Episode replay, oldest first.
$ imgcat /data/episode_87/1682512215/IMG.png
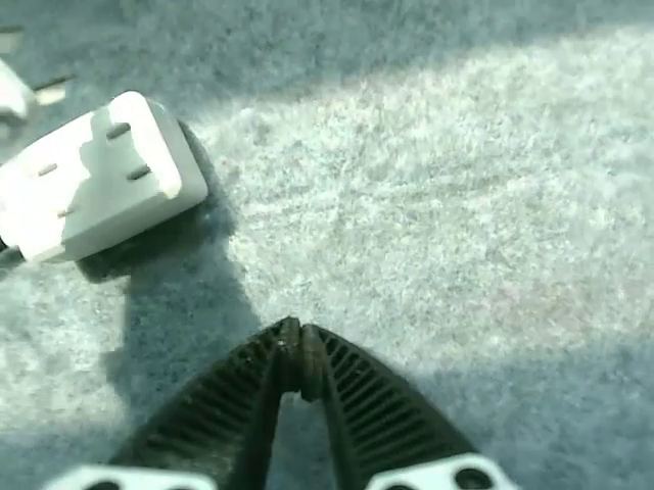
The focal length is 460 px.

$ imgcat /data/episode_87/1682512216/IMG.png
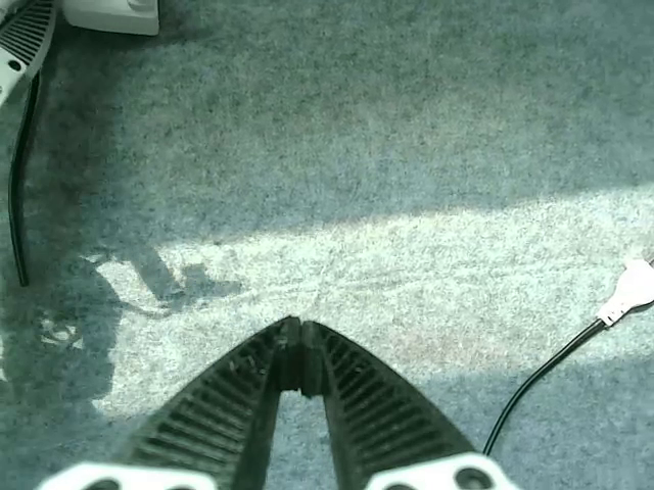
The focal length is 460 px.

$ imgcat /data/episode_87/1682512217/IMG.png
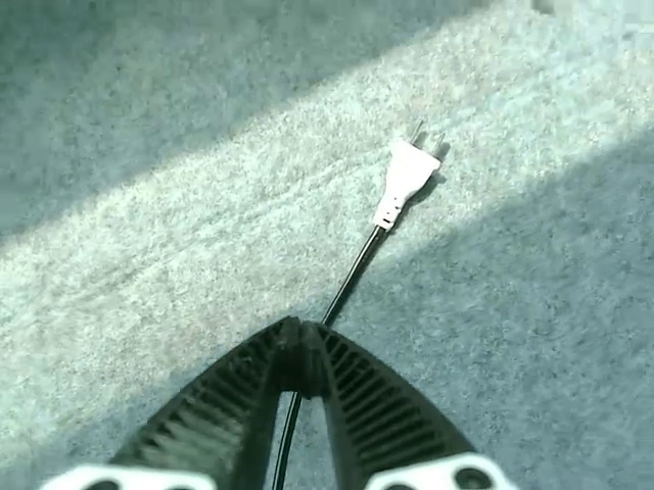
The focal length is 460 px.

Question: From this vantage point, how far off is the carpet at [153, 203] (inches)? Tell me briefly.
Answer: Roughly 8.4 inches.

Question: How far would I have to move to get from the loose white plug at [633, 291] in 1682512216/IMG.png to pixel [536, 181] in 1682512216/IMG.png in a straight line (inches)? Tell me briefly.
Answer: They're about 3.2 inches apart.

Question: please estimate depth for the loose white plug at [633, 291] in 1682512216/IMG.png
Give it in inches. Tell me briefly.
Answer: Its depth is about 10.1 inches.

